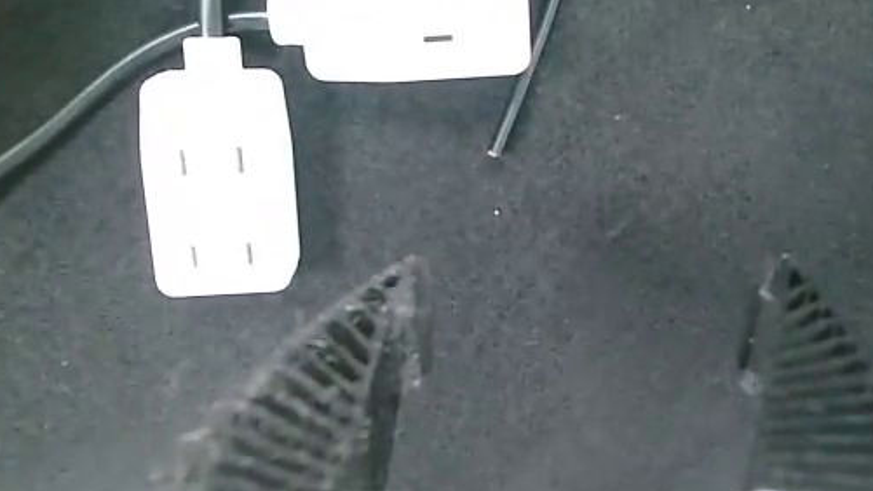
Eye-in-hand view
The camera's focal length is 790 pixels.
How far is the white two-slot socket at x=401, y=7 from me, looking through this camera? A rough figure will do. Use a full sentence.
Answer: From the look of it, the white two-slot socket at x=401, y=7 is 7 in from the camera.
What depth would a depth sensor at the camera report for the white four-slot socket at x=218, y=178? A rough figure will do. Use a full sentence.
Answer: Along the camera's viewing axis, the white four-slot socket at x=218, y=178 is 7 in out.
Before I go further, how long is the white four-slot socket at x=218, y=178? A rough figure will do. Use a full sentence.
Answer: Tip to tip, the white four-slot socket at x=218, y=178 measures about 2 in.
